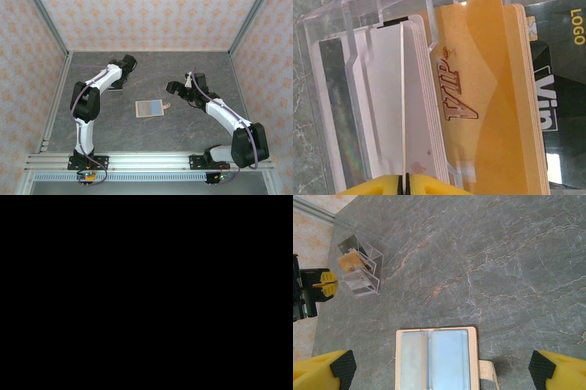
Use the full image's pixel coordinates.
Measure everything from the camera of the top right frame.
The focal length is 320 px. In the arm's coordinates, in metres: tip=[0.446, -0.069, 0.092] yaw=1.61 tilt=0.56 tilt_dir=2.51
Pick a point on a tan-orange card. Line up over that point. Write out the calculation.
Tan-orange card: at (490, 114)
Spot straight below the gripper: (362, 148)
Offset right in the picture ≈ 0.049 m
Offset up in the picture ≈ 0.016 m
Picture right, in the arm's axes = (cos(yaw), sin(yaw)) = (cos(1.61), sin(1.61)) = (-0.039, 0.999)
Picture up, in the arm's axes = (-sin(yaw), cos(yaw)) = (-0.999, -0.039)
Move = offset right × picture right + offset up × picture up = 0.049 × (-0.039, 0.999) + 0.016 × (-0.999, -0.039) = (-0.018, 0.048) m
Target = tip + move = (0.446, -0.069) + (-0.018, 0.048) = (0.428, -0.021) m
Length of the move = √((-0.018)² + 0.048²) = 0.051 m
Lined up to begin with (within 0.02 m)? 0.051 ≥ 0.02, so no
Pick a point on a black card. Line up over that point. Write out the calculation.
Black card: at (575, 114)
Spot straight below the gripper: (362, 148)
Offset right in the picture ≈ 0.086 m
Offset up in the picture ≈ 0.015 m
Picture right, in the arm's axes = (cos(yaw), sin(yaw)) = (cos(1.61), sin(1.61)) = (-0.039, 0.999)
Picture up, in the arm's axes = (-sin(yaw), cos(yaw)) = (-0.999, -0.039)
Move = offset right × picture right + offset up × picture up = 0.086 × (-0.039, 0.999) + 0.015 × (-0.999, -0.039) = (-0.018, 0.085) m
Target = tip + move = (0.446, -0.069) + (-0.018, 0.085) = (0.428, 0.016) m
Length of the move = √((-0.018)² + 0.085²) = 0.087 m
Lined up to begin with (within 0.02 m)? 0.087 ≥ 0.02, so no
